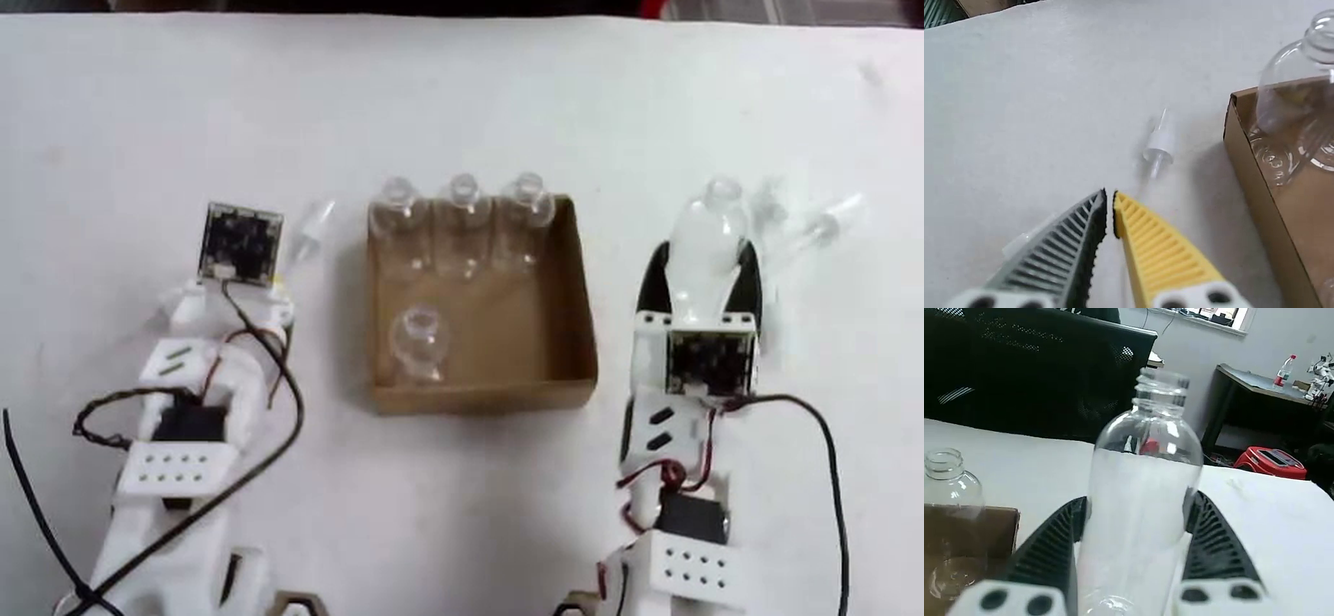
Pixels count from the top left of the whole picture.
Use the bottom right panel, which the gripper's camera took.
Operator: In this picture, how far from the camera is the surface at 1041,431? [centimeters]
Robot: Maybe 57.3 cm.
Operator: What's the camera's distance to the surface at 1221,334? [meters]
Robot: Maybe 1.797 m.
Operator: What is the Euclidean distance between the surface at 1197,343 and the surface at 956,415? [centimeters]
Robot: I'd say 159.9 cm.
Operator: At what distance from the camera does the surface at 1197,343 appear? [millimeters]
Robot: Roughly 1808 mm from the viewpoint.
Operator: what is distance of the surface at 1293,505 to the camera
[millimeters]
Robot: Maybe 466 mm.
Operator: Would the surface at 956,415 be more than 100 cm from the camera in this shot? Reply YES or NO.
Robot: NO
